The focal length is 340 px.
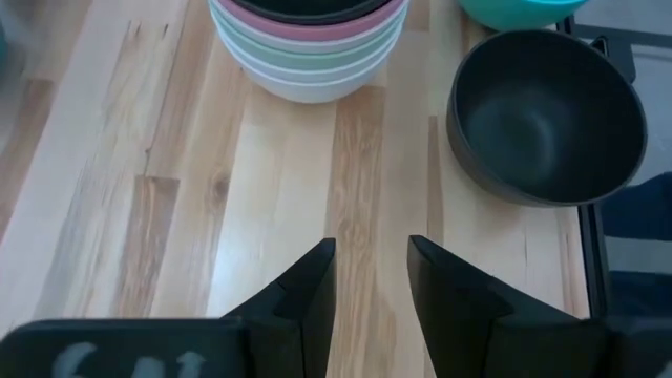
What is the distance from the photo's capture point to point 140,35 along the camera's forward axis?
0.34 meters

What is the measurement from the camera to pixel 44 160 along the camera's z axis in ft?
0.98

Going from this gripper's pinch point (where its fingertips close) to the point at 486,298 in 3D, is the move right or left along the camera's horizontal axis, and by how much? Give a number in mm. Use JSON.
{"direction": "right", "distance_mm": 18}

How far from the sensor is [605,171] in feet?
0.86

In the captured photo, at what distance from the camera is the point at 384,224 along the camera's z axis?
0.30 m

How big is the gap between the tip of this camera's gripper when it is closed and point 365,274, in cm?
18.4

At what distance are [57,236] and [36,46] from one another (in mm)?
195

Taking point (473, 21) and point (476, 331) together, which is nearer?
point (476, 331)

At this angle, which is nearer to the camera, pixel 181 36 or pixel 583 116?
pixel 583 116

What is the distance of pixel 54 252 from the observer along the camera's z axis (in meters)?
0.28

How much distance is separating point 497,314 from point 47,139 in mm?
386

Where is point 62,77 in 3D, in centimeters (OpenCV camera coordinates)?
(-26.4, -11.0, 32.1)

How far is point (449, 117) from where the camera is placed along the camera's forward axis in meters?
0.26

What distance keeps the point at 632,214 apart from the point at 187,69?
44.1 cm

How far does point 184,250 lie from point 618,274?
375 mm

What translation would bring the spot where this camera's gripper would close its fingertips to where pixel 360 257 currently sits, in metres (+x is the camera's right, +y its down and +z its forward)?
(0.008, 0.037, 0.180)

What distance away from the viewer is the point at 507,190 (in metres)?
0.24

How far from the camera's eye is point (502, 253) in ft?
0.97

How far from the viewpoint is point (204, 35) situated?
343 mm

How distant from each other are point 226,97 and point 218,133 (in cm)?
3.9

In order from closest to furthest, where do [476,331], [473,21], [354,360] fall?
[476,331] → [354,360] → [473,21]

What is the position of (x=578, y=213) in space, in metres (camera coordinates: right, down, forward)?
(0.221, 0.020, 0.312)

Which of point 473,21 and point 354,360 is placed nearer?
point 354,360

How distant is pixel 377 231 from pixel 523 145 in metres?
0.16

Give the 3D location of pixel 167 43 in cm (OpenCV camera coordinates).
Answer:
(-17.2, -14.9, 33.8)

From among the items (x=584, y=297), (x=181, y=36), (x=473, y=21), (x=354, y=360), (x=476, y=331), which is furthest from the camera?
(x=473, y=21)

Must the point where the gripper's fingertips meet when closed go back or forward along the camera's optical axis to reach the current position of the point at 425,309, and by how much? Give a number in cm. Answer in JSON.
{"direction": "back", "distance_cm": 2.0}
